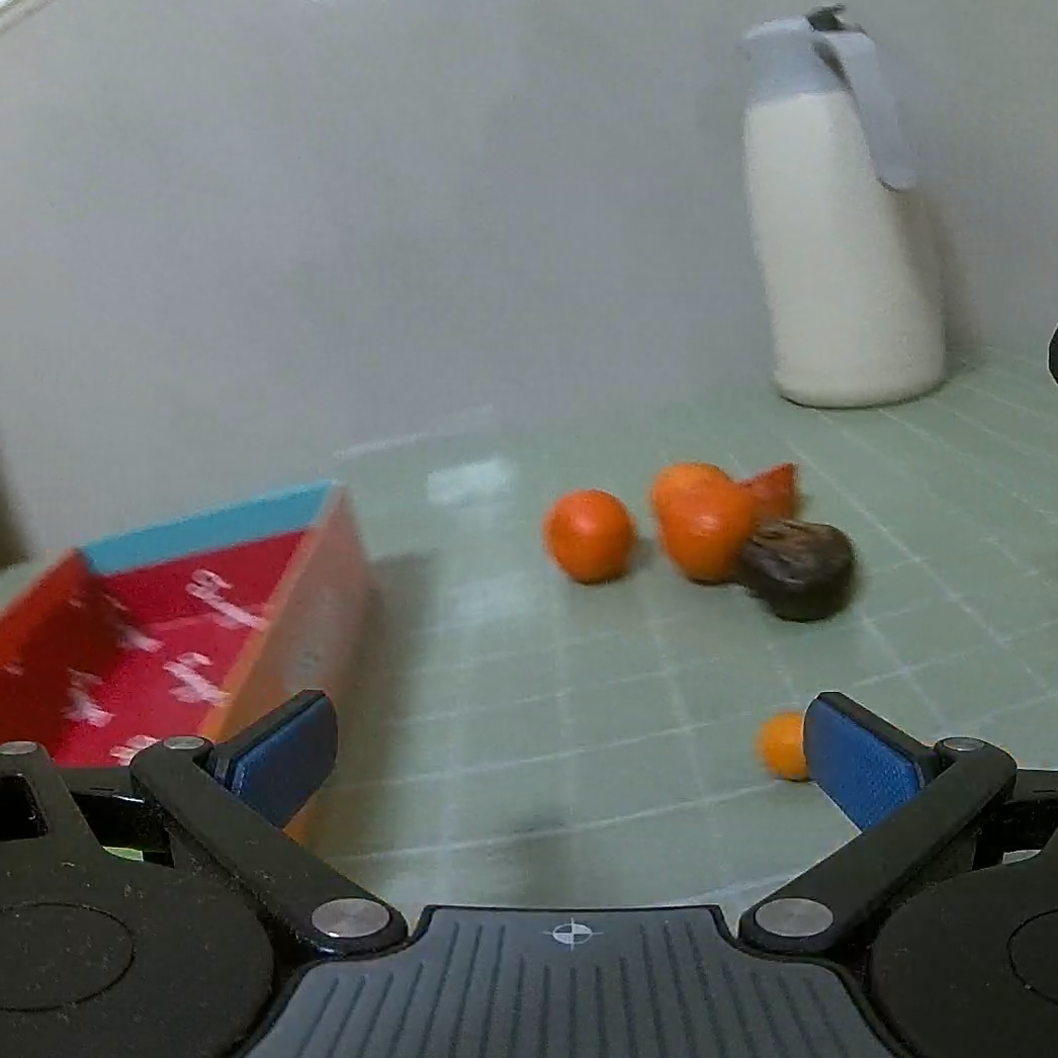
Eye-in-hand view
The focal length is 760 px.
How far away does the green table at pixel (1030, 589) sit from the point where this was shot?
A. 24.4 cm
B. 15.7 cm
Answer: A. 24.4 cm
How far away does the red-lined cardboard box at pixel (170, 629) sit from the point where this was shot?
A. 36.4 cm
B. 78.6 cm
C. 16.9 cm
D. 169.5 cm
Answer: A. 36.4 cm
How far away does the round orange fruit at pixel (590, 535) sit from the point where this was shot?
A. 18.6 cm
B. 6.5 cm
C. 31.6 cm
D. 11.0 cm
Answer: C. 31.6 cm
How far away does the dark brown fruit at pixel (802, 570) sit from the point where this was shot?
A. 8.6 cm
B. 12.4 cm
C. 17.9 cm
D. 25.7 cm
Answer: D. 25.7 cm
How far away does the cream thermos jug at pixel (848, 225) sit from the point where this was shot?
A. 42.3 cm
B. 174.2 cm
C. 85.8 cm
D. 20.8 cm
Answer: A. 42.3 cm
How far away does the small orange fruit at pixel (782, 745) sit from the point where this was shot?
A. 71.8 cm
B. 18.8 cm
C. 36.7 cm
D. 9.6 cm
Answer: B. 18.8 cm
